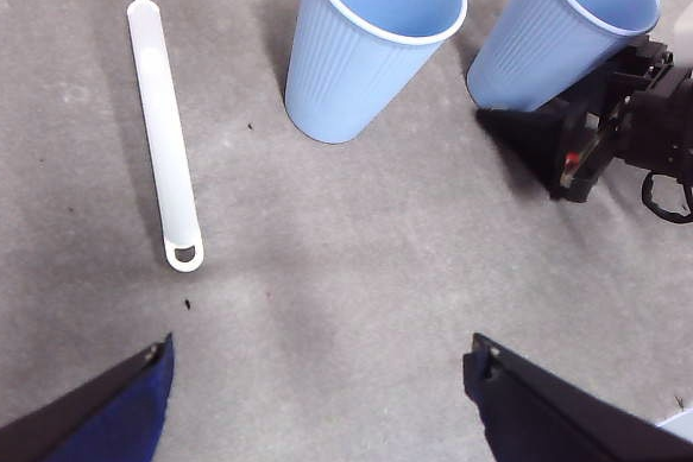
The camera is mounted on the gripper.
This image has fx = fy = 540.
1. Relative to my fingertips, how far to the side is the handle at pixel (182, 233)? Answer in a sentence.
The off-center distance of the handle at pixel (182, 233) from the gripper centerline is 0.075 meters to the left.
2. Relative to my fingertips, how far to the side is the cup at pixel (338, 89)? Answer in a sentence.
The off-center distance of the cup at pixel (338, 89) from the gripper centerline is 0.008 meters to the right.
3. Looking at the wrist feed, should the fingers be moved up or down to point at the cup at pixel (338, 89)? Answer in a sentence.
For pointing at the cup at pixel (338, 89), the required shift in the wrist image is up.
4. What's the approach-axis offset to the handle at pixel (182, 233) from the fingertips? Answer in a sentence.
Depth-wise, along the approach, the handle at pixel (182, 233) lies in front of the fingers by 0.166 meters.
